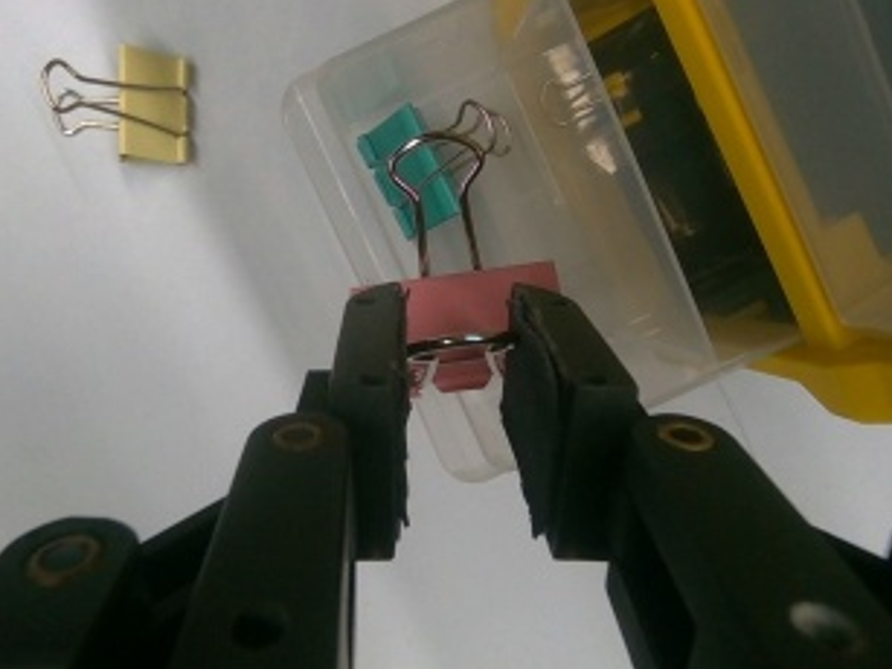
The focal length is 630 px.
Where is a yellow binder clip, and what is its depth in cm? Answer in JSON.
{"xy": [146, 109], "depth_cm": 24.2}
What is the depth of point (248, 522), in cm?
6.0
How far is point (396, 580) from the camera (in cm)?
27.8
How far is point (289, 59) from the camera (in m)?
0.258
